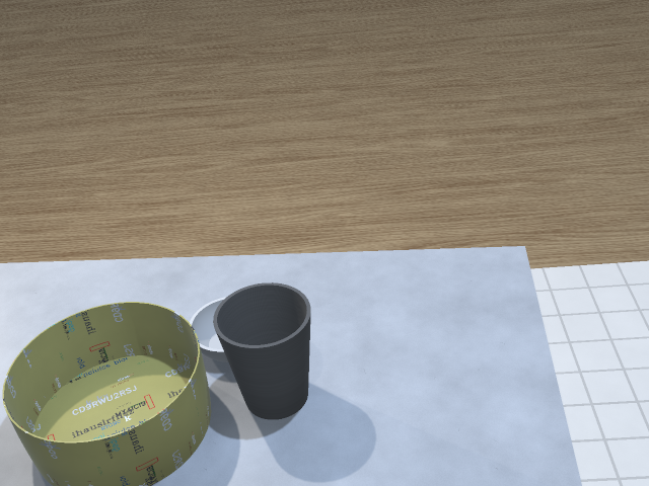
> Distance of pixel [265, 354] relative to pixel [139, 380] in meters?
about 0.15 m
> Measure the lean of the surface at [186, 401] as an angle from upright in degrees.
about 0 deg
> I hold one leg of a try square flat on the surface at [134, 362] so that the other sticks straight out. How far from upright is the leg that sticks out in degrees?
about 0 deg
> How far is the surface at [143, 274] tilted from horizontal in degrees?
about 0 deg
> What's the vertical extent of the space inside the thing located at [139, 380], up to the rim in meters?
about 0.06 m
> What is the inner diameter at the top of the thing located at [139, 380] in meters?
about 0.15 m
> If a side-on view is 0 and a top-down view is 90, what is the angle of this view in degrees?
about 36 deg
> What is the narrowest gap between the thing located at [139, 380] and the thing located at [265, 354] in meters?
about 0.02 m
